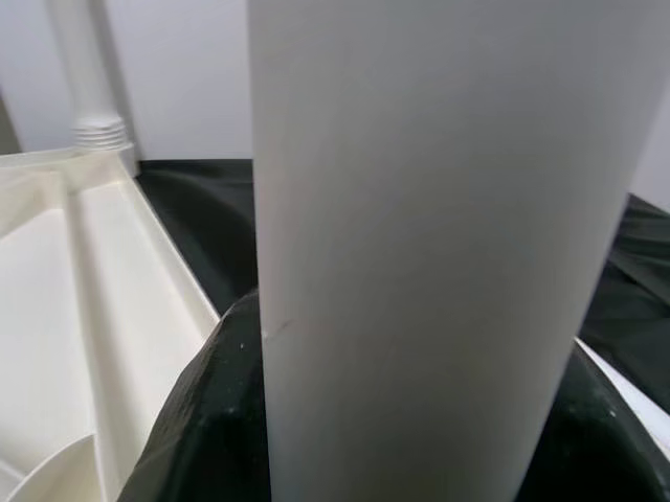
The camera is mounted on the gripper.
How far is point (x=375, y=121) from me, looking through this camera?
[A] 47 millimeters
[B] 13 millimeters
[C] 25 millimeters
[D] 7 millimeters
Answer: A
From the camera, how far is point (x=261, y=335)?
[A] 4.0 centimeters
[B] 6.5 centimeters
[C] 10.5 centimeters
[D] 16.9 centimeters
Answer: B
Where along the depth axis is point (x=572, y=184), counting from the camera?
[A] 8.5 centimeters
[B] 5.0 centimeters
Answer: B
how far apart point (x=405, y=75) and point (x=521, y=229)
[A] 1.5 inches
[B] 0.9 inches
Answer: B
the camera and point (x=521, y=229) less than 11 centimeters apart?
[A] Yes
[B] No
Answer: A
